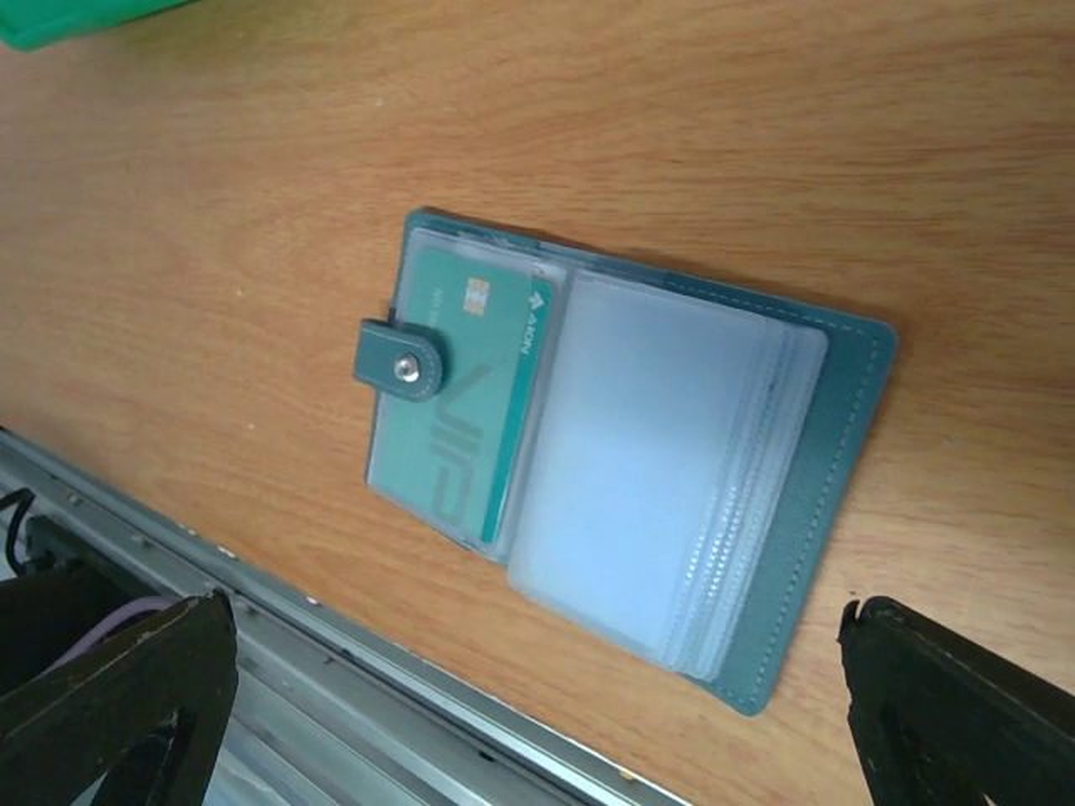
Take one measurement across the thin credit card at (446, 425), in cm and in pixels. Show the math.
True size ~ 8.6 cm
Edge pixels: (425, 515), (485, 260)
Size in pixels = sqrt((485 - 425)**2 + (515 - 260)**2) = 262 px
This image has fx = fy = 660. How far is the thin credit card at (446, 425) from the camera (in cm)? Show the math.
Depth = focal length * true size / size in pixels = 660 * 8.6 / 262 = 21.7 cm
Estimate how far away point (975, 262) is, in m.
0.138
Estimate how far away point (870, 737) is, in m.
0.087
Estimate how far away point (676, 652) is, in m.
0.171
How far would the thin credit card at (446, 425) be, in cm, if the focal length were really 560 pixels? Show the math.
Depth = focal length * true size / size in pixels = 560 * 8.6 / 262 = 18.4 cm
